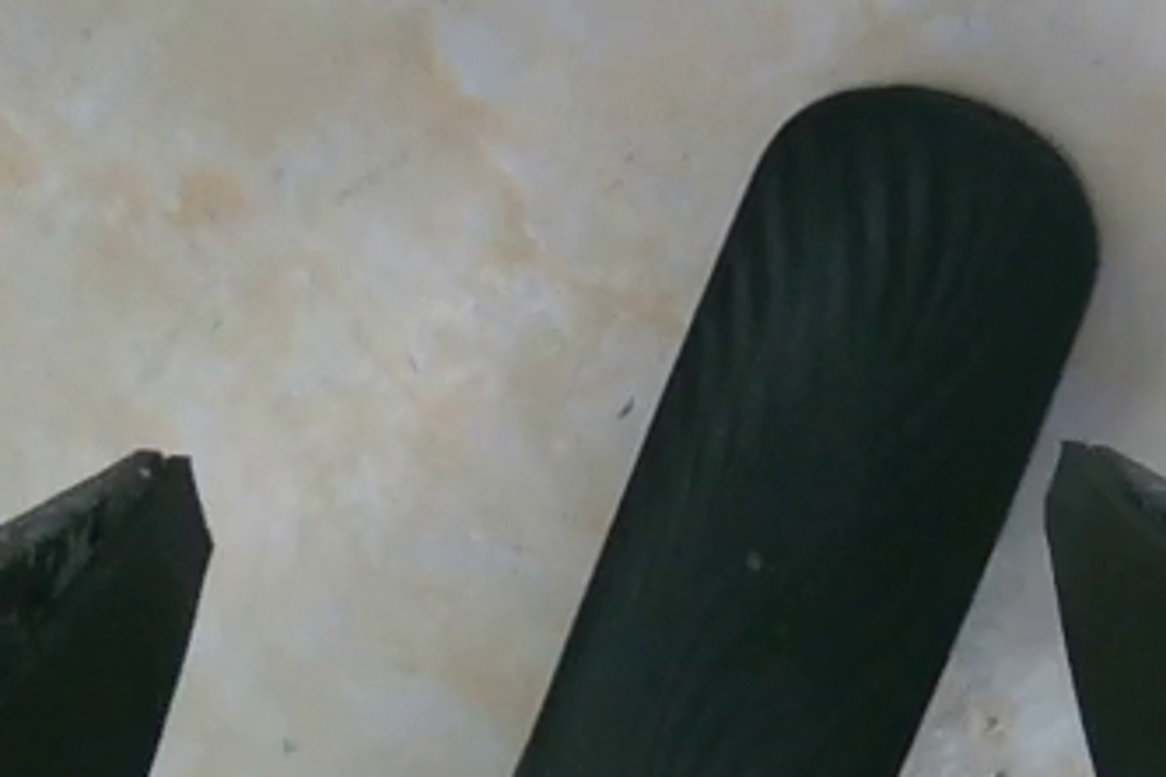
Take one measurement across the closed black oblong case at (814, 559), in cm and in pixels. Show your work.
True size ≈ 5.9 cm
Edges: (629, 485), (964, 619)
Apparent size = √((964 - 629)² + (619 - 485)²) = 361 px
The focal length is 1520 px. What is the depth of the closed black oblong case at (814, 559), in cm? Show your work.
Distance = focal length × true size / apparent size = 1520 × 5.9 / 361 = 24.8 cm
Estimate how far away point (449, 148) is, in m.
0.288
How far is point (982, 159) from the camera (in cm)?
24.7
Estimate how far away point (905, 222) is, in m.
0.247
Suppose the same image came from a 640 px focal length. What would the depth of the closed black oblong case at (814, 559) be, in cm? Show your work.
Distance = focal length × true size / apparent size = 640 × 5.9 / 361 = 10.5 cm
